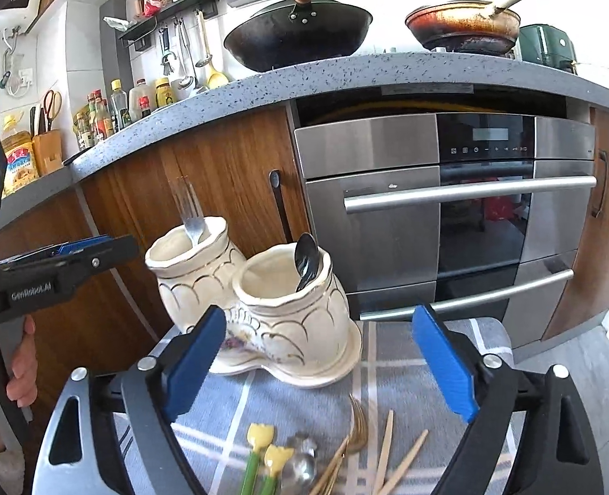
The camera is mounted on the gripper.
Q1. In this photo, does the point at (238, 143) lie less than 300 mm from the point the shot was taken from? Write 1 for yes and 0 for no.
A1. 0

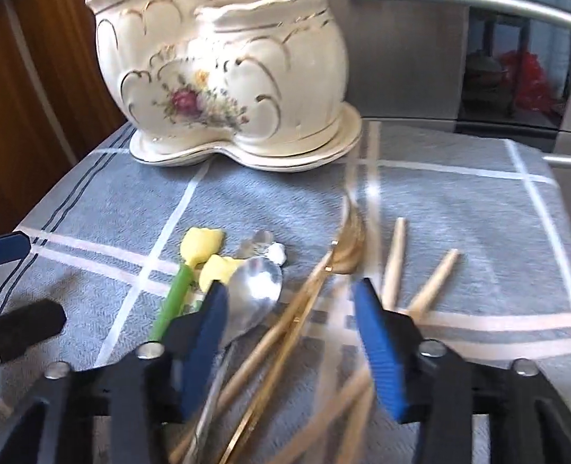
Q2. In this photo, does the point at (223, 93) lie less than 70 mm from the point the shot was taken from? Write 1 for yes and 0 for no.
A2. 0

